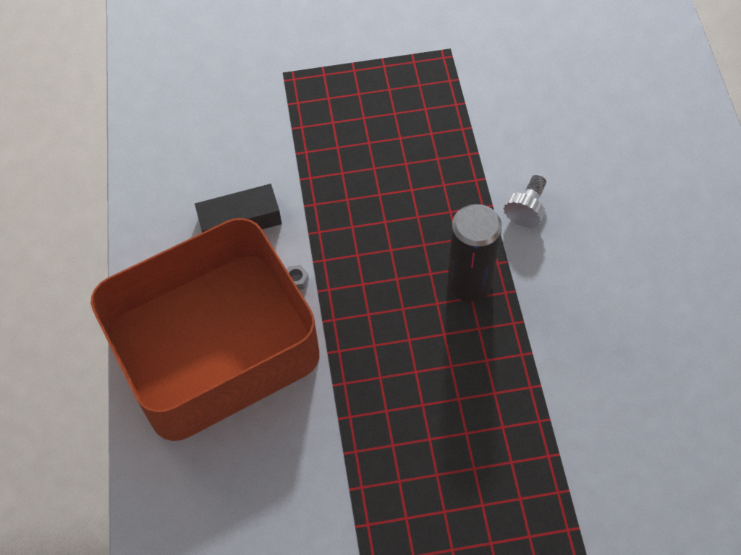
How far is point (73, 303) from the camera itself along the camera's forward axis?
6.464ft

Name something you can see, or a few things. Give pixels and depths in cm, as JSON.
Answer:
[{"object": "nut", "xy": [301, 272], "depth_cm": 121.2}, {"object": "bin", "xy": [207, 327], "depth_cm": 118.6}]

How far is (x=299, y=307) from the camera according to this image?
115.5 centimetres

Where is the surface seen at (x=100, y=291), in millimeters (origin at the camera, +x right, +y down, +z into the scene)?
(-297, 16, 1133)

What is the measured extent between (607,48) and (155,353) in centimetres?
72.0

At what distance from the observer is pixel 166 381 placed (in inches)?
45.46

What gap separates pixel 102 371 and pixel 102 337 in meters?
0.07

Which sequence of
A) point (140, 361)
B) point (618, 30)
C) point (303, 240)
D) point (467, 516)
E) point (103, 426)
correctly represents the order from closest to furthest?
point (467, 516) → point (140, 361) → point (303, 240) → point (618, 30) → point (103, 426)

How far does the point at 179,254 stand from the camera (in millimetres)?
1161

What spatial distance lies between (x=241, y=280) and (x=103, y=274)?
2.837 ft

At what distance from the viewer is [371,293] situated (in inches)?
47.48

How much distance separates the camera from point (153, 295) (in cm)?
119.9

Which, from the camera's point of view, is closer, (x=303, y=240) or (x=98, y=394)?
(x=303, y=240)

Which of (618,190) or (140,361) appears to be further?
(618,190)

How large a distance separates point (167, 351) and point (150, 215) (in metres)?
0.19

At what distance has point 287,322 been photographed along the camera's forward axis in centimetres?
118.7

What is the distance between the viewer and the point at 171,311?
119.8 centimetres

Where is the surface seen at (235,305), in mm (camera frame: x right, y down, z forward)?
(-158, 33, 1200)
